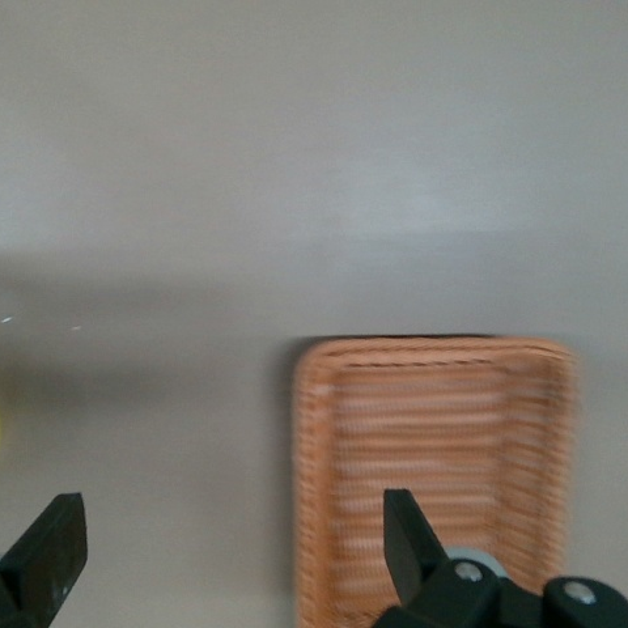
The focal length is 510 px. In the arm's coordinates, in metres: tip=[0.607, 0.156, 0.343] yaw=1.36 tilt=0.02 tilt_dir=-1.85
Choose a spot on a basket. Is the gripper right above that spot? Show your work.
Basket: pixel (437, 457)
Spot straight below the gripper: (260, 337)
Offset right in the image ~ 0.179 m
Offset up in the image ~ -0.124 m
Image right, in the arm's axes = (cos(yaw), sin(yaw)) = (cos(1.36), sin(1.36)) = (0.209, 0.978)
Image up, in the arm's axes = (-sin(yaw), cos(yaw)) = (-0.978, 0.209)
Move = offset right * image right + offset up * image up = 0.179 * (0.209, 0.978) + (-0.124) * (-0.978, 0.209) = (0.159, 0.149) m
Goal = tip + move = (0.607, 0.156) + (0.159, 0.149) = (0.766, 0.305) m
Length of the move = sqrt(0.159**2 + 0.149**2) = 0.218 m
Lined up (within 0.02 m)? 0.218 >= 0.02, so no
